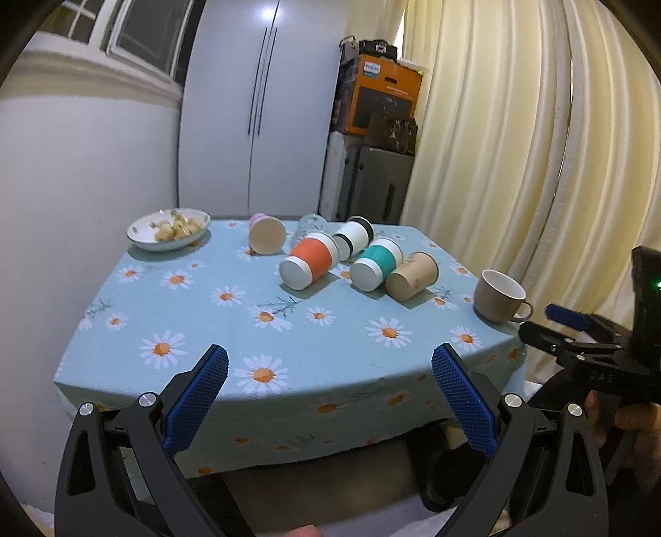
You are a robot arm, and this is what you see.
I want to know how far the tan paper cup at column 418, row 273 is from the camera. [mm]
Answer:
roughly 413mm
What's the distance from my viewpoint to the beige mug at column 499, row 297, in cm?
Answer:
roughly 36.6cm
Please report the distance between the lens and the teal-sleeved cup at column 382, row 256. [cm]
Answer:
roughly 42.7cm
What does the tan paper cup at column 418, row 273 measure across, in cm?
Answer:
roughly 5.7cm
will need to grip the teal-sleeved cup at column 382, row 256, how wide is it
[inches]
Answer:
roughly 2.2in
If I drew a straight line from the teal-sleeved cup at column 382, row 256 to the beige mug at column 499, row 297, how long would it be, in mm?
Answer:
roughly 219mm
